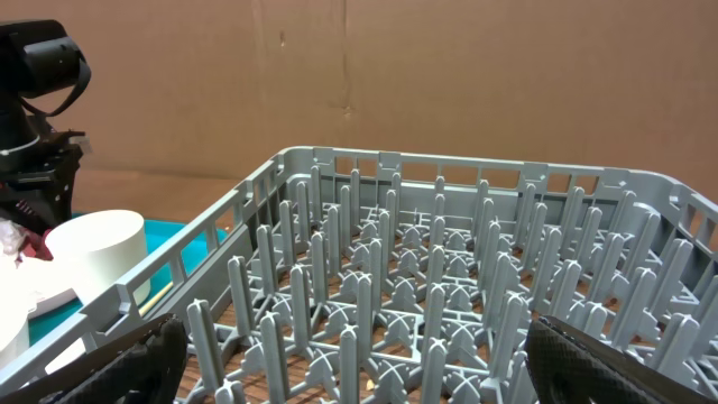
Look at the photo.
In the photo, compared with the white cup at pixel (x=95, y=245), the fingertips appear lower.
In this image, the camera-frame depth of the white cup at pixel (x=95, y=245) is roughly 0.322 meters.
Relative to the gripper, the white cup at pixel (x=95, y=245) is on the left.
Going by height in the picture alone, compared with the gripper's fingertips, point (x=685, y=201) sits higher.
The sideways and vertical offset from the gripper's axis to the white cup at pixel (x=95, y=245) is 0.233 meters left and 0.099 meters down.
